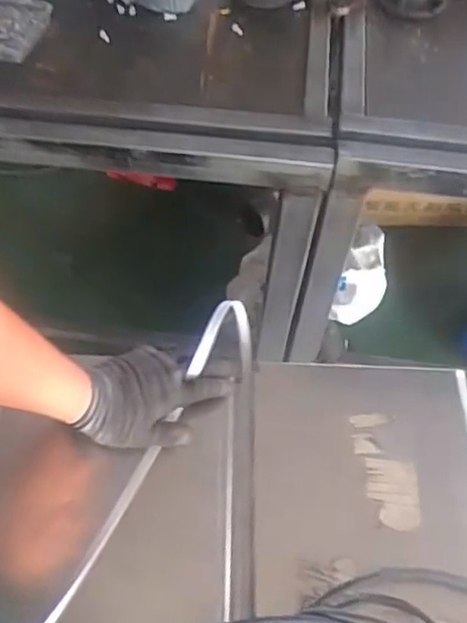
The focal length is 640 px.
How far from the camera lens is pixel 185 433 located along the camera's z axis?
699 millimetres

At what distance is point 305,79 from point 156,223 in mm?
933

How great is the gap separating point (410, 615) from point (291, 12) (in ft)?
3.118

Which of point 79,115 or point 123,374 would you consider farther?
point 79,115

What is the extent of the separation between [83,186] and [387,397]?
139.2 centimetres

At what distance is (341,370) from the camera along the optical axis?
775 mm

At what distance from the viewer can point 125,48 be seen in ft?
3.461

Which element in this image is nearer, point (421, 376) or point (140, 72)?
point (421, 376)

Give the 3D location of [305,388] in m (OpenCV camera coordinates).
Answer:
(0.086, 0.091, 0.764)

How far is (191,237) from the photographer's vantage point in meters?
1.830

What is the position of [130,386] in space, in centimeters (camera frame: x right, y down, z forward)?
(-11.6, 8.4, 71.4)

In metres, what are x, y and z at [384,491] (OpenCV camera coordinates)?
(0.161, 0.192, 0.691)

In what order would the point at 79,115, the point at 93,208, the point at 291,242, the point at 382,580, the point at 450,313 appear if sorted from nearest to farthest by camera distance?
the point at 382,580 → the point at 79,115 → the point at 291,242 → the point at 450,313 → the point at 93,208

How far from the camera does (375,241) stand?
133.9 cm

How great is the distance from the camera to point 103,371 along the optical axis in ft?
2.361

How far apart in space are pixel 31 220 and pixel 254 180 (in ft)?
3.616

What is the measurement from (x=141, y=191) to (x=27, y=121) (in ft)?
3.177

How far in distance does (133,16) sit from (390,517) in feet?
2.973

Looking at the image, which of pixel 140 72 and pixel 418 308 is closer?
pixel 140 72

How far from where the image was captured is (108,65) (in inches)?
40.56

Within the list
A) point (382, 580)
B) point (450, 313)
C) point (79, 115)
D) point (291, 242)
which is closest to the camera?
point (382, 580)

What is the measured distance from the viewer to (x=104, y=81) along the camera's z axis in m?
1.001

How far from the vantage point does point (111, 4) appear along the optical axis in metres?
1.117
